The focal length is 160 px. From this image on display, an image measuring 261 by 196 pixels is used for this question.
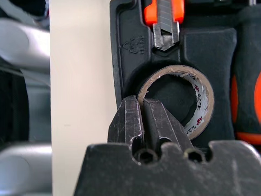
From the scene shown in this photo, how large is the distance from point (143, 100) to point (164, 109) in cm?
1.9

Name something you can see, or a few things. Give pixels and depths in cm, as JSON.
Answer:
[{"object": "tape roll", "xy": [179, 100], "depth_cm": 10.9}]

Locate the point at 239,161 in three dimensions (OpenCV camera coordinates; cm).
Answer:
(3.3, 1.9, 4.7)

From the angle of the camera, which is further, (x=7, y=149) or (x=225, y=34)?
(x=7, y=149)

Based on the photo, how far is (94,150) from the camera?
4.9cm

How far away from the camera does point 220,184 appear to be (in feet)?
0.135

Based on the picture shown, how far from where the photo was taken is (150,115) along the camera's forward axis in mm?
79

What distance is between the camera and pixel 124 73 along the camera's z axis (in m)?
0.104

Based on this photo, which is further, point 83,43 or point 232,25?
point 83,43

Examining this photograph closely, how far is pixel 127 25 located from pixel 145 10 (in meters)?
0.017

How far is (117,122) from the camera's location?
70 mm

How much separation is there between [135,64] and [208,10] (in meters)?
0.067

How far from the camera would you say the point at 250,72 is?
0.105 meters

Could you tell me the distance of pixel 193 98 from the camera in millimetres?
107

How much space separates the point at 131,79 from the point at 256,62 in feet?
0.270

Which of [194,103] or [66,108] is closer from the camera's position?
[194,103]

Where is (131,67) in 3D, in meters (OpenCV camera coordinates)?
(0.002, -0.018, 0.103)

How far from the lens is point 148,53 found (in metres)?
0.109
